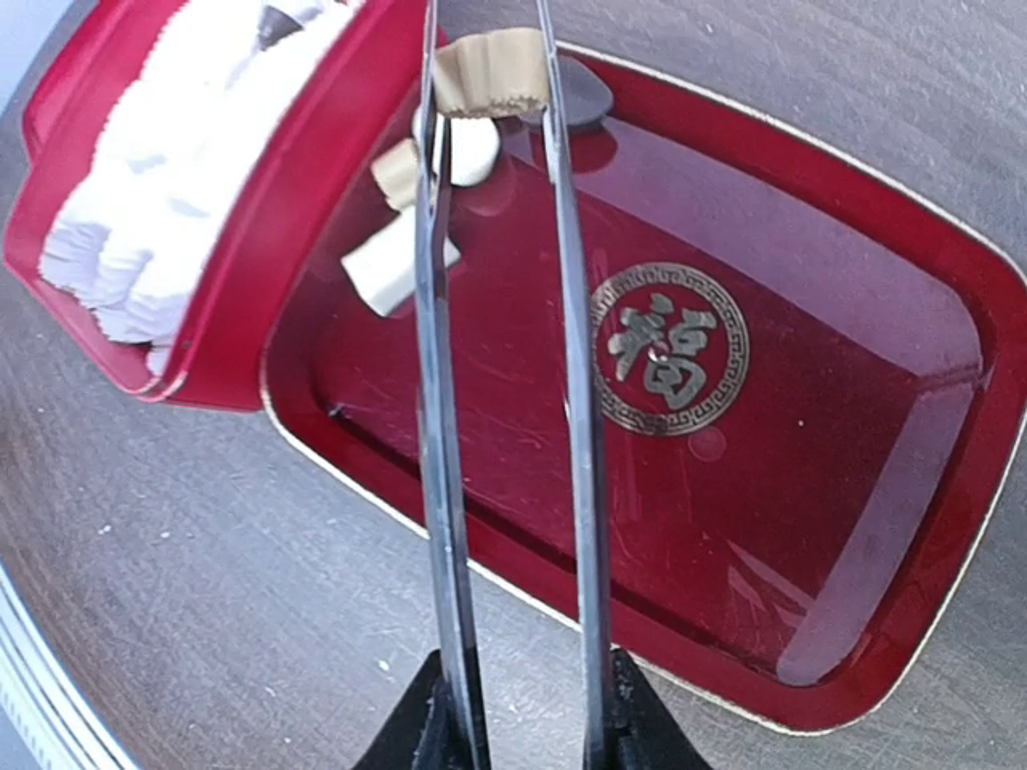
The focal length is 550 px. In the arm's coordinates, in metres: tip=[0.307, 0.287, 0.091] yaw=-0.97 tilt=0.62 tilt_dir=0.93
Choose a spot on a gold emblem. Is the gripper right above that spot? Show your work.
Gold emblem: pixel (668, 328)
Where the gripper would land: (576, 601)
Error right in the image ≈ 0.031 m
Error up in the image ≈ 0.082 m
Image right, in the arm's axes = (cos(yaw), sin(yaw)) = (cos(-0.97), sin(-0.97)) = (0.565, -0.825)
Image up, in the arm's axes = (-sin(yaw), cos(yaw)) = (0.825, 0.565)
Move = error right × image right + error up × image up = 0.031 × (0.565, -0.825) + 0.082 × (0.825, 0.565) = (0.085, 0.021) m
Target = tip + move = (0.307, 0.287) + (0.085, 0.021) = (0.392, 0.308) m
Length of the move = √(0.085² + 0.021²) = 0.088 m
Lined up (within 0.02 m)? 0.088 ≥ 0.02, so no
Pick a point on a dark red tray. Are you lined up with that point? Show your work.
Dark red tray: pixel (799, 501)
Where the gripper would land: (576, 601)
Error right in the image ≈ 0.069 m
Error up in the image ≈ 0.025 m
Image right, in the arm's axes = (cos(yaw), sin(yaw)) = (cos(-0.97), sin(-0.97)) = (0.565, -0.825)
Image up, in the arm's axes = (-sin(yaw), cos(yaw)) = (0.825, 0.565)
Move = error right × image right + error up × image up = 0.069 × (0.565, -0.825) + 0.025 × (0.825, 0.565) = (0.060, -0.043) m
Target = tip + move = (0.307, 0.287) + (0.060, -0.043) = (0.367, 0.244) m
Length of the move = √(0.060² + (-0.043)²) = 0.074 m
Lined up (within 0.02 m)? 0.074 ≥ 0.02, so no
